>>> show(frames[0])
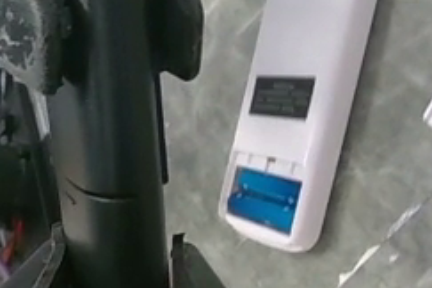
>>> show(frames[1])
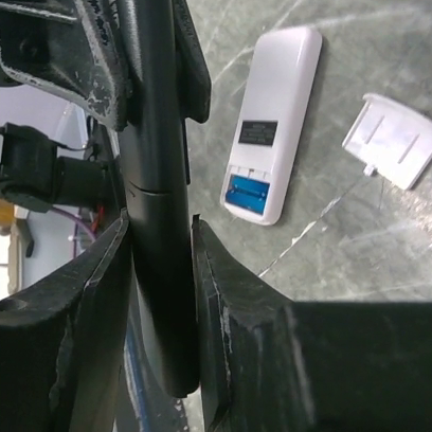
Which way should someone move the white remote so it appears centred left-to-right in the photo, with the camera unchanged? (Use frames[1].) Left.
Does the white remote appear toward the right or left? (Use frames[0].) Right.
